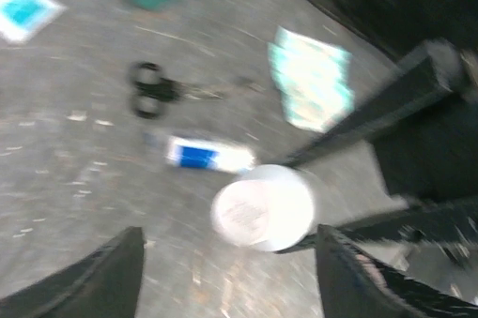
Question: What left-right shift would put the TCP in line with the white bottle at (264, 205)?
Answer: right by 0.6 in

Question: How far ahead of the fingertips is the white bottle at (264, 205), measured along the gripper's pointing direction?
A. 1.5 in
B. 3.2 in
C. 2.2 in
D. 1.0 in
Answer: D. 1.0 in

